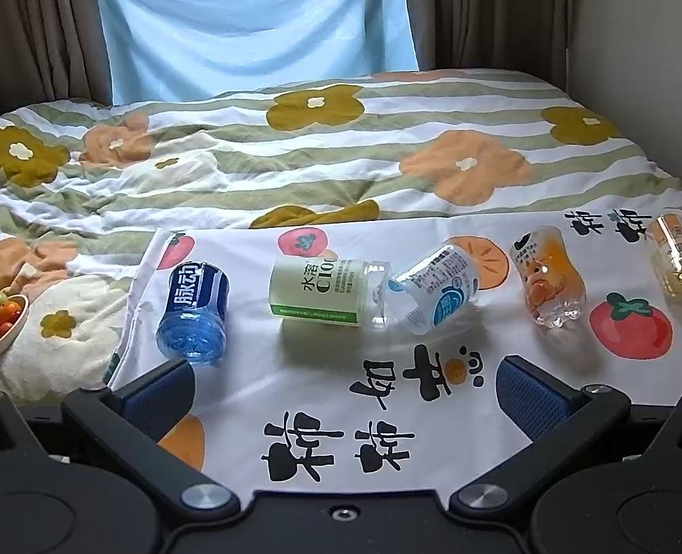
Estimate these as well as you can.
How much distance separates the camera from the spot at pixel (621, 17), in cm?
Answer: 101.6 cm
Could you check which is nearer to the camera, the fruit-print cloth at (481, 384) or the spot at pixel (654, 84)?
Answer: The fruit-print cloth at (481, 384)
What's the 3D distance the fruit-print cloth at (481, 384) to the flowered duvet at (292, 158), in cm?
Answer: 79.3 cm
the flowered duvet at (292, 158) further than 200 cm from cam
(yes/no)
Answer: No
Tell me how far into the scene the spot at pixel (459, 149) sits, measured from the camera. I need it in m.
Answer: 1.007 m
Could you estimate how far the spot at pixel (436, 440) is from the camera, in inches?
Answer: 14.0 in
